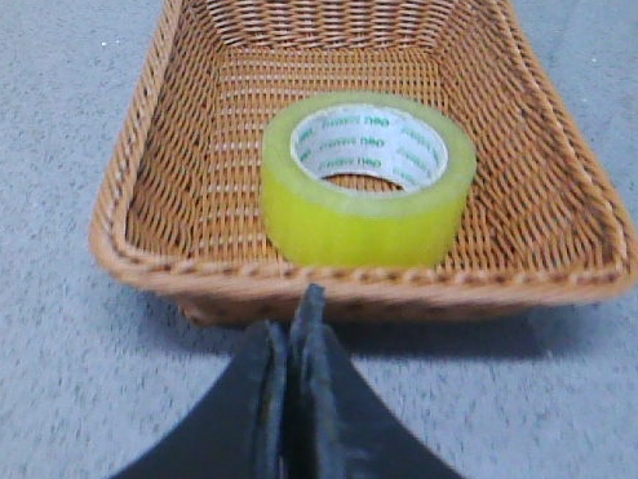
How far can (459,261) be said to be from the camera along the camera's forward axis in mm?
347

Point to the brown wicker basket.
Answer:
[178, 266]

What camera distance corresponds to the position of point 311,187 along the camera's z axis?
29.9 centimetres

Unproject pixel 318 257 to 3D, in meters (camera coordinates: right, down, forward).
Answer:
(0.000, 0.009, 0.308)

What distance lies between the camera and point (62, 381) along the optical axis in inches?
11.39

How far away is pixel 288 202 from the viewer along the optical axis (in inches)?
11.87

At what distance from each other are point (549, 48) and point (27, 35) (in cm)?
44.4

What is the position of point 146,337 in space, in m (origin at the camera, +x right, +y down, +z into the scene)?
(-0.084, 0.048, 0.309)

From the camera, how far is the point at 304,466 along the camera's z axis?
0.269 ft

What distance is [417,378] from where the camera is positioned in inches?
11.89

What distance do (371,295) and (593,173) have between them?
0.143m

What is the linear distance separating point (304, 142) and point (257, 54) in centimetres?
18.5

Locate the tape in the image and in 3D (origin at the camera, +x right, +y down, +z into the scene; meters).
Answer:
(371,181), at (0.032, -0.036, 0.388)

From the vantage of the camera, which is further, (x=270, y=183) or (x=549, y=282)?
(x=270, y=183)

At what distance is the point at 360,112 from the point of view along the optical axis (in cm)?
35.8

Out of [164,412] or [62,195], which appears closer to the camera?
[164,412]

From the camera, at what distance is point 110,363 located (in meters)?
0.298

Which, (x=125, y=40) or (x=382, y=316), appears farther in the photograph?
(x=125, y=40)

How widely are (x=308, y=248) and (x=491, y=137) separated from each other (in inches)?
6.22
